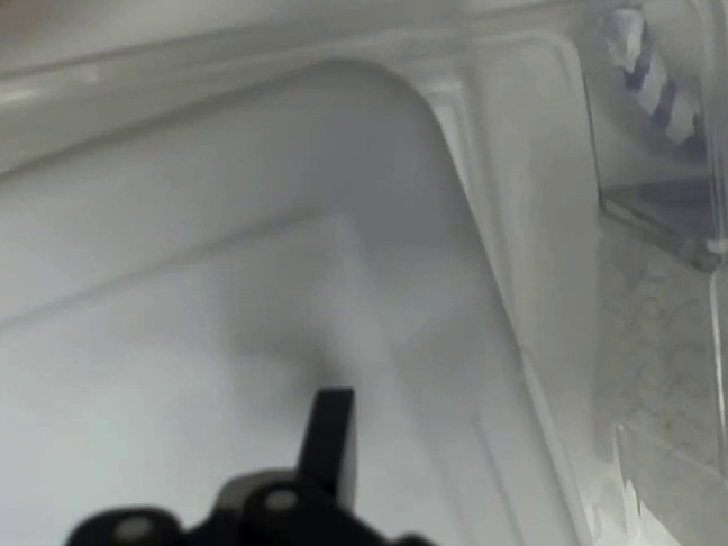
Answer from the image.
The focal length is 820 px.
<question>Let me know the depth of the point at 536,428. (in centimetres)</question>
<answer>17.7</answer>
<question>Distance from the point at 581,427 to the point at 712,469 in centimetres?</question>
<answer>10.7</answer>
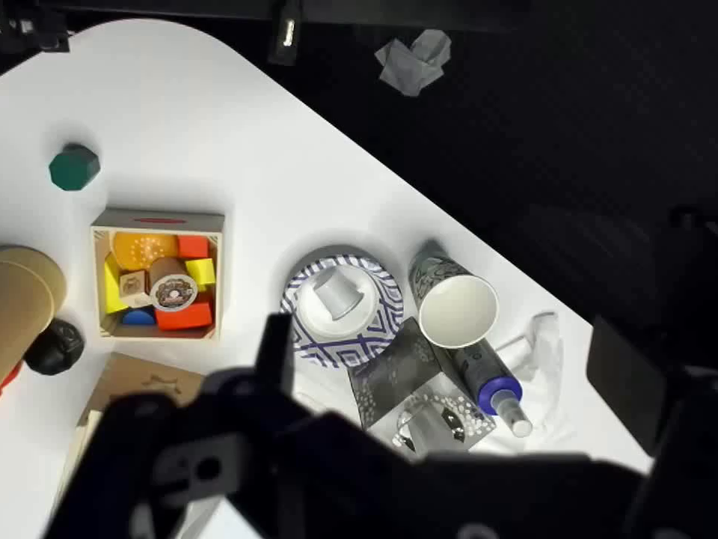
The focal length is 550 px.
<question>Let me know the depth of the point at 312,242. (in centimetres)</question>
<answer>65.8</answer>
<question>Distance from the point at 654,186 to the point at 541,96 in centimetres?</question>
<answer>44.6</answer>
